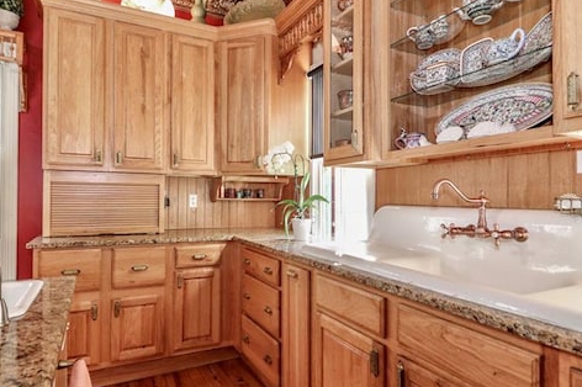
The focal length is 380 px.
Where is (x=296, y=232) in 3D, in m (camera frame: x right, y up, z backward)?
(0.03, -0.24, -2.37)

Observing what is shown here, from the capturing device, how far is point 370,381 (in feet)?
4.44

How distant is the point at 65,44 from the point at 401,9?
2108 mm

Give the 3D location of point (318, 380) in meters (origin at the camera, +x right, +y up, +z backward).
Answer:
(0.12, -0.81, -1.69)

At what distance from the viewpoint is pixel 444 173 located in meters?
1.82

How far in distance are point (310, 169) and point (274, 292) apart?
1160 mm

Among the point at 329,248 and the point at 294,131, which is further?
the point at 294,131

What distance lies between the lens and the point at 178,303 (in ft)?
8.29

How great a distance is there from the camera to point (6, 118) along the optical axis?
2.60m

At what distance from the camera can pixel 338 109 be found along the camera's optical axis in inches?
81.4

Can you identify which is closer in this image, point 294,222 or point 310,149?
point 294,222

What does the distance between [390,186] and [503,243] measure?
75cm

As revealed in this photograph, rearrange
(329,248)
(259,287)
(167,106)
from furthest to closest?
(167,106)
(259,287)
(329,248)

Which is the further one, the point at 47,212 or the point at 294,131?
the point at 294,131

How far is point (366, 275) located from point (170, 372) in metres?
1.85

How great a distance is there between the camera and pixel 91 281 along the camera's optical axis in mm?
2283

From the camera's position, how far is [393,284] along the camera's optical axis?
1252mm

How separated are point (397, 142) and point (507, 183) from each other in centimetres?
47

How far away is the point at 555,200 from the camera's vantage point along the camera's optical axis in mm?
1331

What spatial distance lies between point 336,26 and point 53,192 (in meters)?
2.09

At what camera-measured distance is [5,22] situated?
8.06 feet

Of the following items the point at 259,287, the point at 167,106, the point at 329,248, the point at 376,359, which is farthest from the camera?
the point at 167,106

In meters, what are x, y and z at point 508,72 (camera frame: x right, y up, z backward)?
(0.80, 0.45, -1.45)
